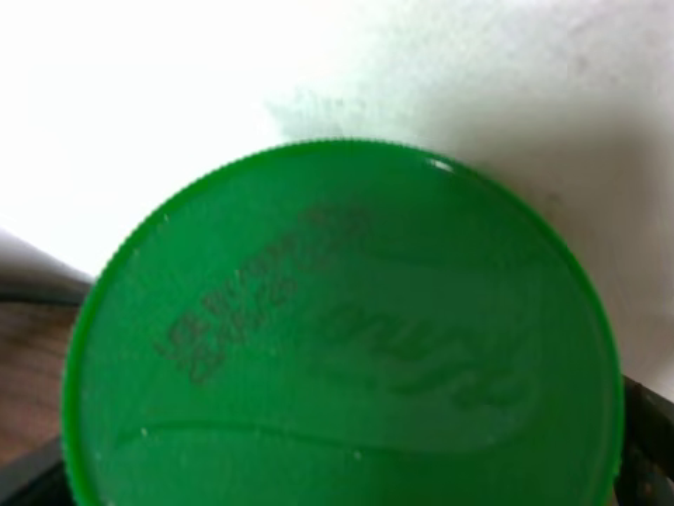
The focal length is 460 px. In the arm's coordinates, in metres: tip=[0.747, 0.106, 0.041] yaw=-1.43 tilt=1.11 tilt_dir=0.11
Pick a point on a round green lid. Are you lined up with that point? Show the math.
Round green lid: pixel (346, 323)
Going straight down, the gripper lands at: (382, 418)
Offset right in the image: about -0.009 m
Offset up in the image: about 0.003 m
Image right, in the arm's axes = (cos(yaw), sin(yaw)) = (cos(-1.43), sin(-1.43)) = (0.140, -0.990)
Image up, in the arm's axes = (-sin(yaw), cos(yaw)) = (0.990, 0.140)
Move = offset right * image right + offset up * image up = -0.009 * (0.140, -0.990) + 0.003 * (0.990, 0.140) = (0.002, 0.009) m
Goal = tip + move = (0.747, 0.106) + (0.002, 0.009) = (0.749, 0.115) m
Distance to move = sqrt(0.002^2 + 0.009^2) = 0.009 m
Lined up (within 0.02 m)? 0.009 < 0.02, so yes
